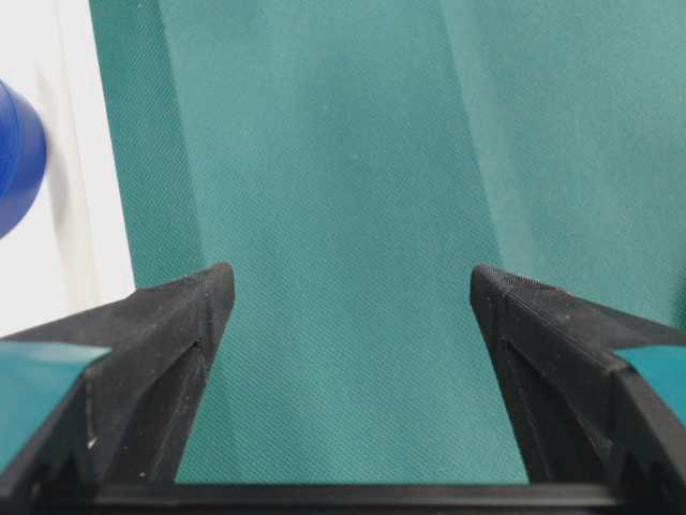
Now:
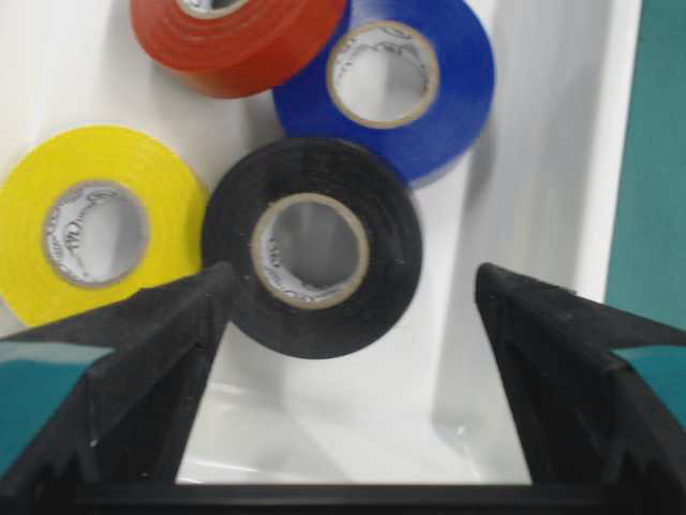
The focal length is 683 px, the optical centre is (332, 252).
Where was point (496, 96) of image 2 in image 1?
[52, 124]
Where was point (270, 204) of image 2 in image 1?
out of view
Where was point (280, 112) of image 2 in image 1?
out of view
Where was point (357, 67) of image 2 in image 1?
out of view
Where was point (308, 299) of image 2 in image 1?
out of view
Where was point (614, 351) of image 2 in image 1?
on the gripper
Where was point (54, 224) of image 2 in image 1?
out of view
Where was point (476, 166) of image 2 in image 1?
[54, 191]
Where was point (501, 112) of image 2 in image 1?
[60, 136]
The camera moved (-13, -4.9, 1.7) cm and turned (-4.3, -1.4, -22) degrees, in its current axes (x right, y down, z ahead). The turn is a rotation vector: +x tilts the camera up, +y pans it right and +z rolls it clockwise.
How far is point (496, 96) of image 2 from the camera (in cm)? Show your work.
In image 1: (52, 124)
Lens distortion: small
With the camera's turn undone = (52, 124) rotated by (4.3, 1.4, 22) degrees = (144, -22)
Shift in x = 144 - 496 = -352 px
Pixels from centre = 144 - 332 = -188 px
Depth = (focal length * move right - pixels from centre * move ahead) / shift = (683 * (-13) - (-188) * 1.7) / (-352) = (-8879 - (-319.6)) / (-352) = -8559.4 / (-352) = 24.3 cm
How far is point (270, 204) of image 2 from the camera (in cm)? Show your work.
In image 1: out of view, so can't triangulate
Depth: about 20.7 cm
